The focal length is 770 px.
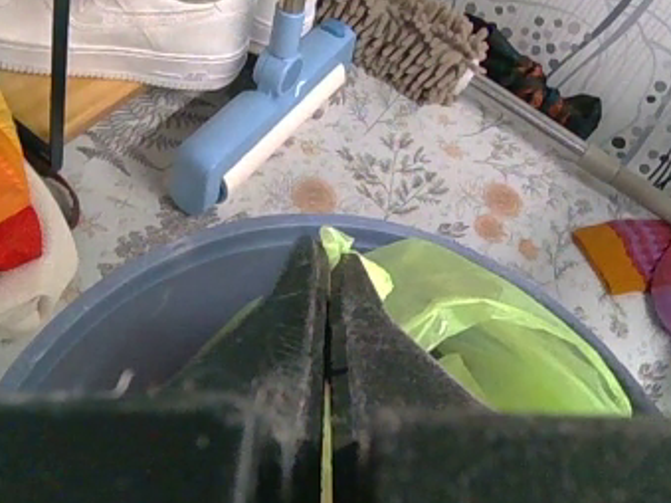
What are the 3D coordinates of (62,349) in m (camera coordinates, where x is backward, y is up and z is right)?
(-0.236, -0.029, -0.083)

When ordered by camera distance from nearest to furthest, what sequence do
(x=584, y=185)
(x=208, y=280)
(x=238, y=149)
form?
(x=208, y=280), (x=238, y=149), (x=584, y=185)

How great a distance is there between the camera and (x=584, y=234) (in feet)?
2.39

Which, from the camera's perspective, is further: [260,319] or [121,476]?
[260,319]

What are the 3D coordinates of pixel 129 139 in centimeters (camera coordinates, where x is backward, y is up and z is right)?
(-64.1, 9.4, -17.3)

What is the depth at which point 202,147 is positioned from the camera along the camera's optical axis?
1.890 feet

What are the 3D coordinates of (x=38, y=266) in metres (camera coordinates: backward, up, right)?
(-0.504, -0.009, -0.194)

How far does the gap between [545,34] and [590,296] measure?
1.042 feet

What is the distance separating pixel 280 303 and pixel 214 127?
1.626ft

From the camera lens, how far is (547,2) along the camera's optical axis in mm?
815

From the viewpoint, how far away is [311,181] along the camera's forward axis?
674 mm

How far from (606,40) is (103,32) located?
521mm

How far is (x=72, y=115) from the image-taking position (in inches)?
23.40

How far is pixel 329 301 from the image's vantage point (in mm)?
116

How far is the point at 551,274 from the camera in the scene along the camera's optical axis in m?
0.69

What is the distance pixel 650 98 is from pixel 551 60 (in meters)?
0.12

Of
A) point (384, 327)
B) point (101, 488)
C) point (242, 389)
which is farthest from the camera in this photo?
point (384, 327)

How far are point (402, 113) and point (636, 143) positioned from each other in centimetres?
28.8

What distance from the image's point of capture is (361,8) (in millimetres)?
749

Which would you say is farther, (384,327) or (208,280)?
(208,280)

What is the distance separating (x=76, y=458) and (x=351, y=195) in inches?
25.51

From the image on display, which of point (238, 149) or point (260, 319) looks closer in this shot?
point (260, 319)

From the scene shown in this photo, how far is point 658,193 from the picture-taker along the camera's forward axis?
0.75 metres
